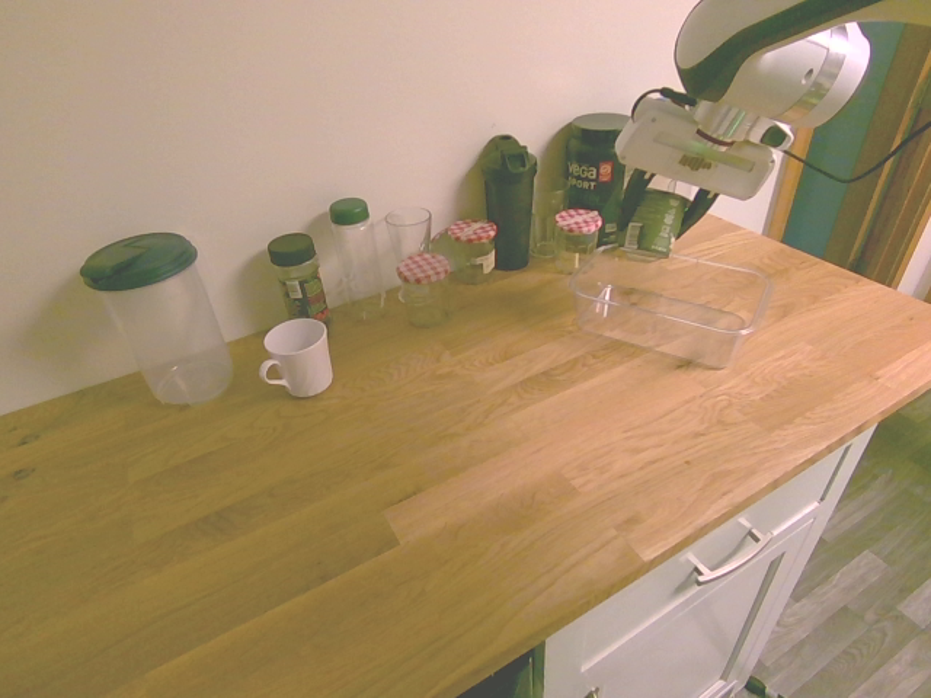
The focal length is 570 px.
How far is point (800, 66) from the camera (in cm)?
51.6
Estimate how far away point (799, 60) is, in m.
0.513
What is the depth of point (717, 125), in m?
0.656
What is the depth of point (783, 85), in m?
0.527
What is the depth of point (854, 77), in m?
0.525
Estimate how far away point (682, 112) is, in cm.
67.7
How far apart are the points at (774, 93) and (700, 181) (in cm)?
19.9
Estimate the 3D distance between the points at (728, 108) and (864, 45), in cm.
13.8
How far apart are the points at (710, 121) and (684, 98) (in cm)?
4.3
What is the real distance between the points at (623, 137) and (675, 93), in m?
0.074
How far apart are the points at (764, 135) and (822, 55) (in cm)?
15.7
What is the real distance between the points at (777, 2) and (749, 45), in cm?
3.6
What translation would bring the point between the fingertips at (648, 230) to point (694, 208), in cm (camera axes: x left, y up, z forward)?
-4.9, 2.1, -4.2
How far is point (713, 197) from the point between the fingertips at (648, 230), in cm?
9.5
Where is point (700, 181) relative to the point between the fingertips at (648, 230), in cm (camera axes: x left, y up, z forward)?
-4.2, 4.7, -8.0
